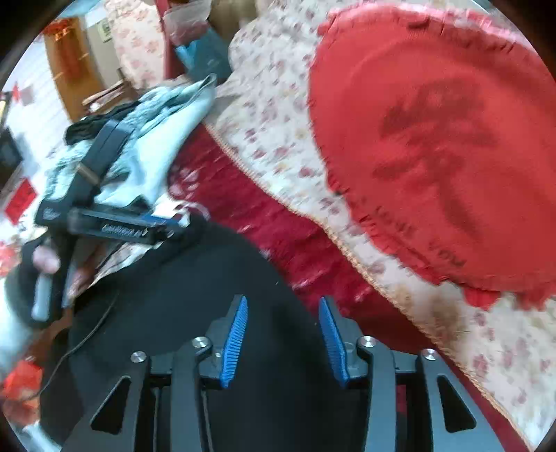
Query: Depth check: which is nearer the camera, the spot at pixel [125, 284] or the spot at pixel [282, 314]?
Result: The spot at pixel [282, 314].
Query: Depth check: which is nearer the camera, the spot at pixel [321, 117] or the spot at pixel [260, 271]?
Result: The spot at pixel [260, 271].
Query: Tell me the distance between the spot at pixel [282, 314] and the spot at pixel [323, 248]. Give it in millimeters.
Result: 79 millimeters.
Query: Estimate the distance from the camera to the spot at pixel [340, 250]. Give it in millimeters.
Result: 202 millimeters.
